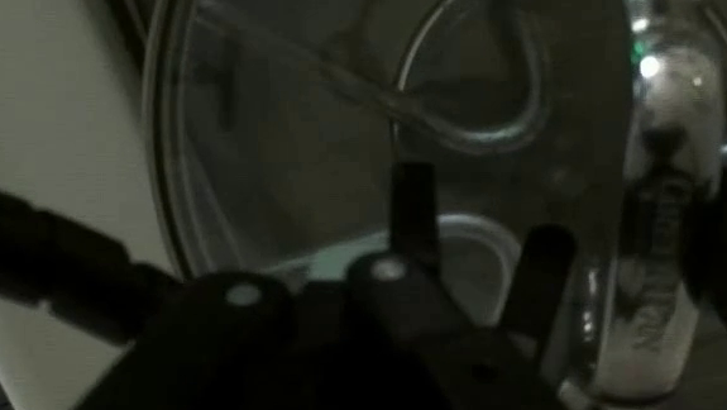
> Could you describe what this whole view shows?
It is a dim, blurry close-up with black gripper parts reaching in from the bottom and left. Behind them is a see-through object with curved, shiny edges, and on the right is a glossy item with dark lettering. A plain pale surface fills the left side.
> Could you estimate how far point x=543, y=141 is from the camera? Answer in metres. Tell me briefly.
From the lens, point x=543, y=141 is about 0.226m away.
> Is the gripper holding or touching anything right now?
Unclear; it's too dark to tell.
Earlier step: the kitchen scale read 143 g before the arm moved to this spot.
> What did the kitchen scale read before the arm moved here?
The kitchen scale read 143 g.
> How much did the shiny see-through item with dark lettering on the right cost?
Can't tell from the photo.
